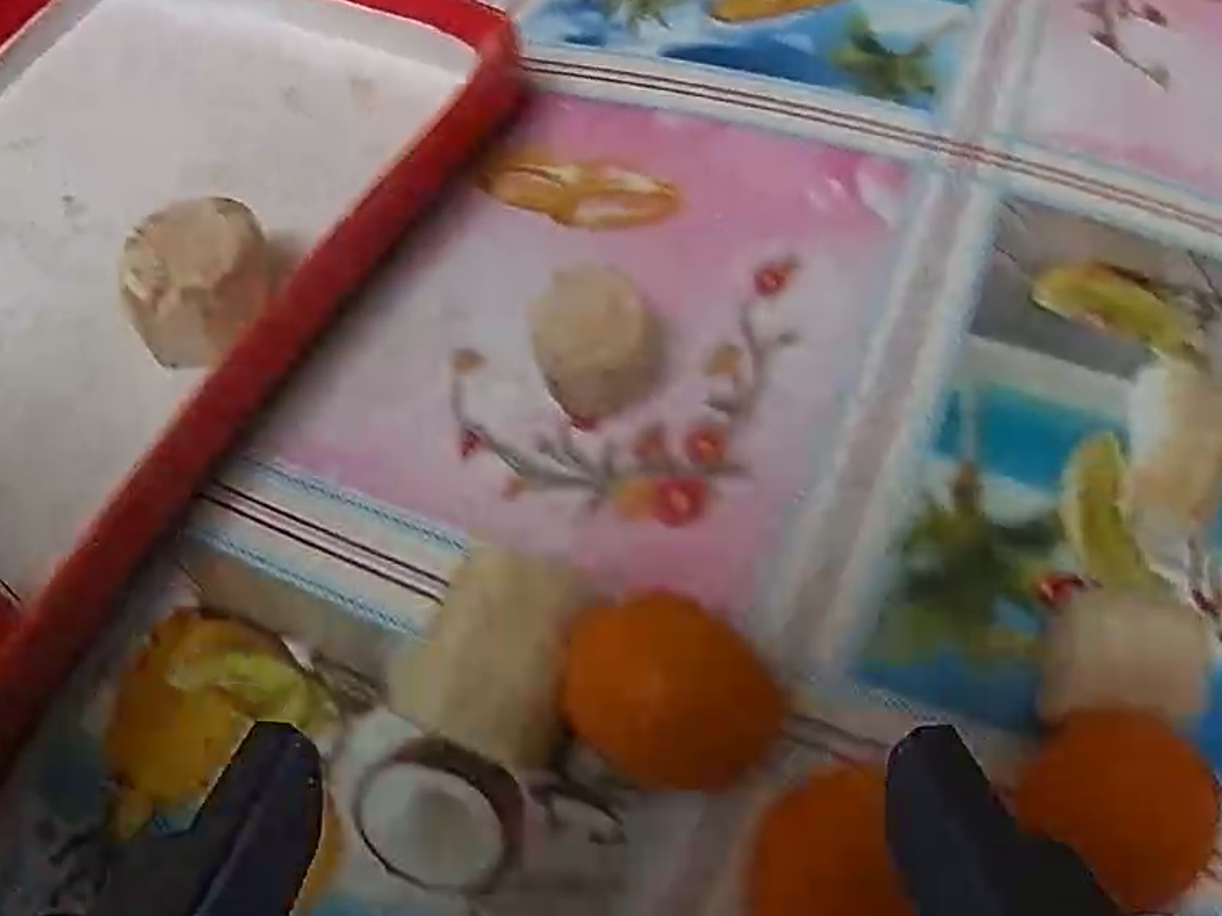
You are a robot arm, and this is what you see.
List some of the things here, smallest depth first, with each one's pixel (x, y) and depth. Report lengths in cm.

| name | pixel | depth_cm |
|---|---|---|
| orange fruit | [1142, 807] | 12.9 |
| beige cylindrical food piece | [1152, 653] | 14.8 |
| orange fruit | [655, 681] | 15.4 |
| beige cylindrical food piece | [483, 679] | 16.2 |
| beige cylindrical food piece | [596, 336] | 19.9 |
| beige cylindrical food piece | [197, 272] | 21.2 |

